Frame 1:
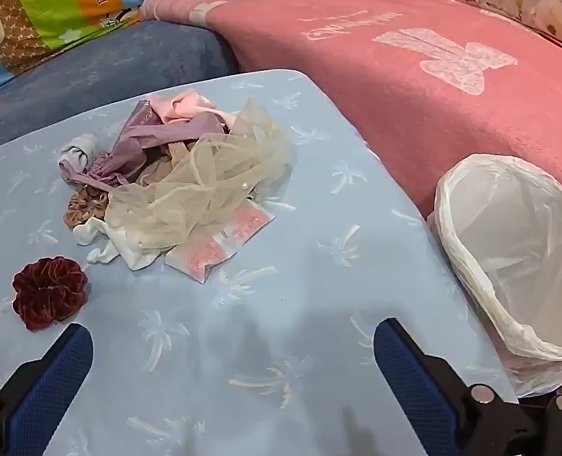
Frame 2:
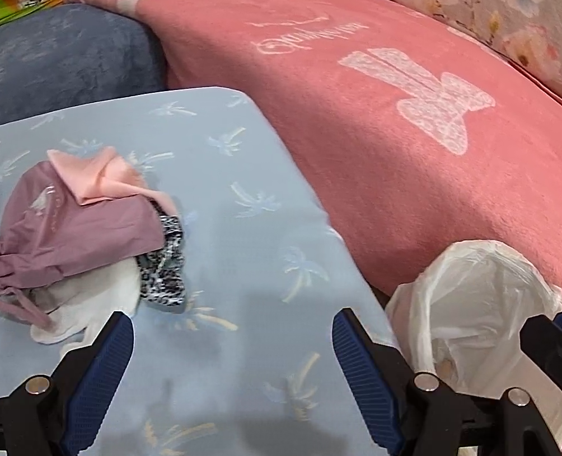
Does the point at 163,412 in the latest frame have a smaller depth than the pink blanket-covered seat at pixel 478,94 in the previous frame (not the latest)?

yes

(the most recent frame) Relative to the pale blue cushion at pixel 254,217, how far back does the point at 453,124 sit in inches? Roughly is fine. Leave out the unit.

4

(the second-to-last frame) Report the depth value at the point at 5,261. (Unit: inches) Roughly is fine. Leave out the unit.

12

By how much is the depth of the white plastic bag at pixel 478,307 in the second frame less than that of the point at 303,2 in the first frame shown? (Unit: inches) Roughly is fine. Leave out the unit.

12

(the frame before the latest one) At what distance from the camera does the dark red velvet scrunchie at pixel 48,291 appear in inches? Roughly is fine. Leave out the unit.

10

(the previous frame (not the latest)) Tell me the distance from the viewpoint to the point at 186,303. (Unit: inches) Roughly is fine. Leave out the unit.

10

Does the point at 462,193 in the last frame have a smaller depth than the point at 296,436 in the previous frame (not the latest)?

no

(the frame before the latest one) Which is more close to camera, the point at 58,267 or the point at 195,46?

point at 58,267

